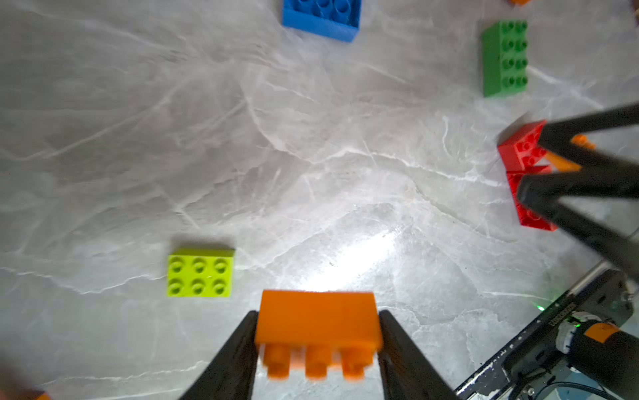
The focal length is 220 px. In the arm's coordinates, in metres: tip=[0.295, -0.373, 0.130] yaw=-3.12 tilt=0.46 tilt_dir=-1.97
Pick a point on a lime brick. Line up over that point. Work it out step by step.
Lime brick: pixel (200, 270)
Where the gripper would land: (318, 324)
Offset right in the picture ≈ -0.075 m
Offset up in the picture ≈ -0.007 m (as if seen from straight overhead; perspective puts the point's pixel above the landing spot)
Picture right, in the arm's axes = (cos(yaw), sin(yaw)) = (cos(-3.12), sin(-3.12)) = (-1.000, -0.022)
Picture up, in the arm's axes = (-sin(yaw), cos(yaw)) = (0.022, -1.000)
Move = offset right × picture right + offset up × picture up = -0.075 × (-1.000, -0.022) + (-0.007) × (0.022, -1.000) = (0.075, 0.009) m
New position = tip + move = (0.295, -0.373) + (0.075, 0.009) = (0.370, -0.364) m
Length of the move = √(0.075² + 0.009²) = 0.076 m
Lined up before the move (within 0.02 m)? 0.076 ≥ 0.02, so no
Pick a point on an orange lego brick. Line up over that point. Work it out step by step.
Orange lego brick: pixel (318, 331)
Where the gripper would land: (318, 324)
Offset right in the picture ≈ -0.003 m
Offset up in the picture ≈ 0.006 m (as if seen from straight overhead; perspective puts the point's pixel below the landing spot)
Picture right, in the arm's axes = (cos(yaw), sin(yaw)) = (cos(-3.12), sin(-3.12)) = (-1.000, -0.022)
Picture up, in the arm's axes = (-sin(yaw), cos(yaw)) = (0.022, -1.000)
Move = offset right × picture right + offset up × picture up = -0.003 × (-1.000, -0.022) + 0.006 × (0.022, -1.000) = (0.003, -0.006) m
New position = tip + move = (0.295, -0.373) + (0.003, -0.006) = (0.298, -0.379) m
Length of the move = √(0.003² + (-0.006)²) = 0.007 m
Lined up before the move (within 0.02 m)? 0.007 < 0.02, so yes
